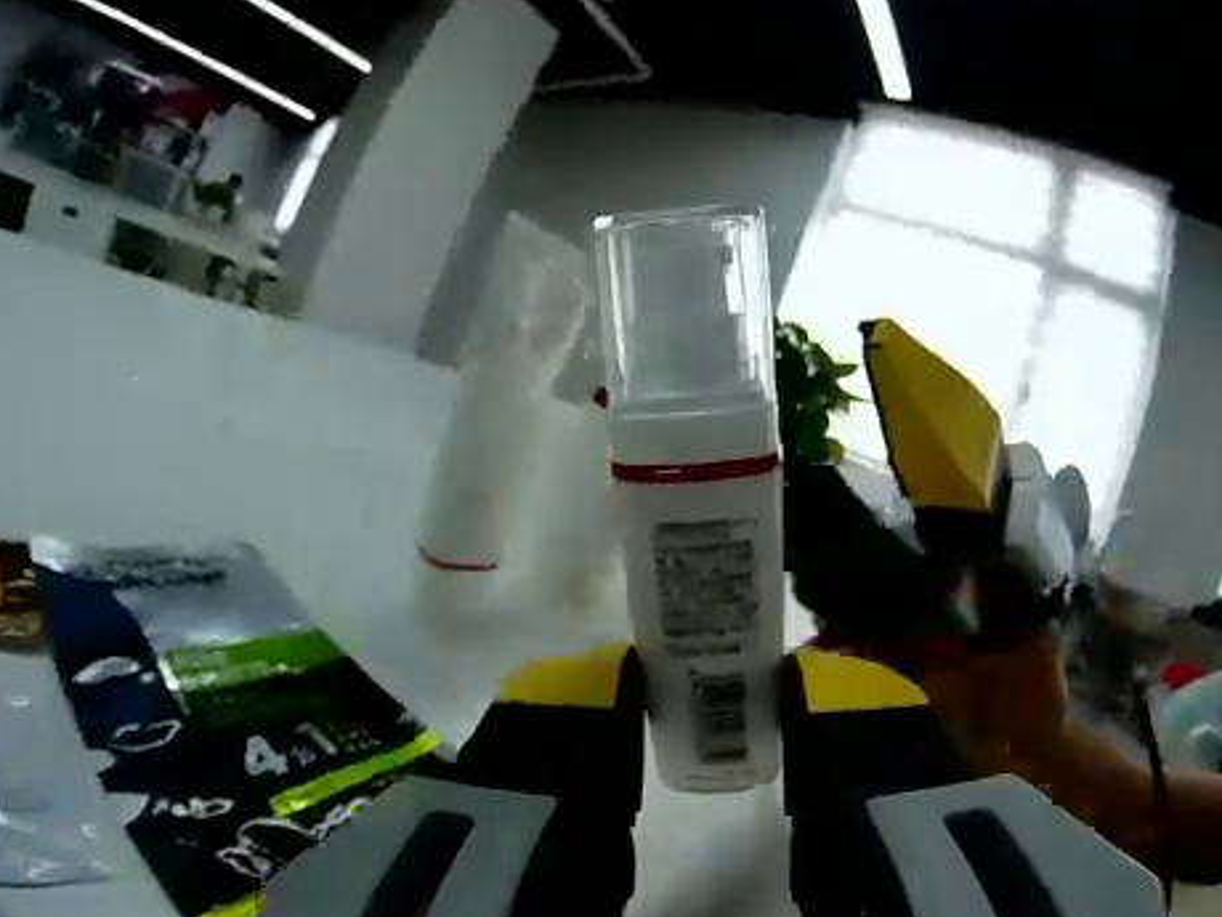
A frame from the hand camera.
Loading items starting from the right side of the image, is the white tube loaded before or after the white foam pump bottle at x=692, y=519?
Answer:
after
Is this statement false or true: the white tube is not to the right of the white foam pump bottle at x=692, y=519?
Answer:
true
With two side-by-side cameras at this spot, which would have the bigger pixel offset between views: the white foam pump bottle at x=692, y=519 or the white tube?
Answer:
the white foam pump bottle
